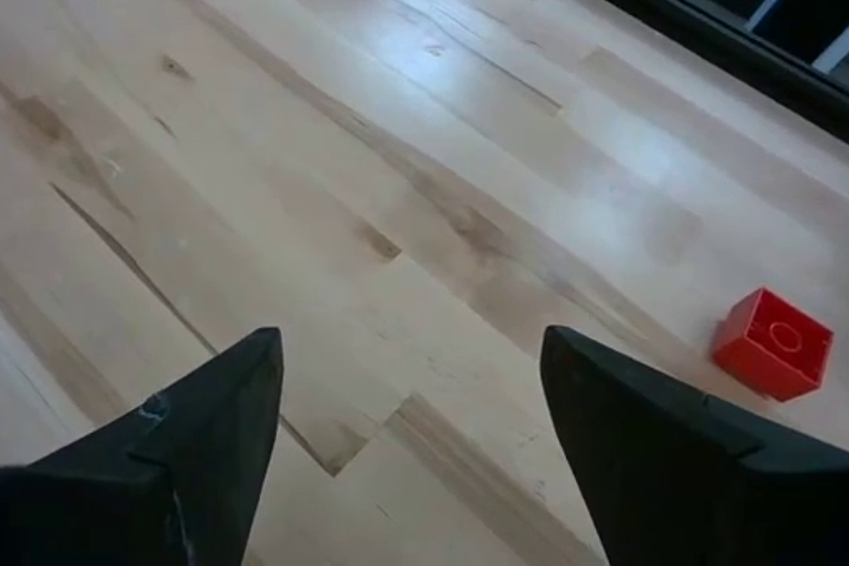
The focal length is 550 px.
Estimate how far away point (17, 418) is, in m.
0.17
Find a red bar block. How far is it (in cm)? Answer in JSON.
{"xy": [769, 342], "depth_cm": 21.5}
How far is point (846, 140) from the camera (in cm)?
33.0
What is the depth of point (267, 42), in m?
0.30
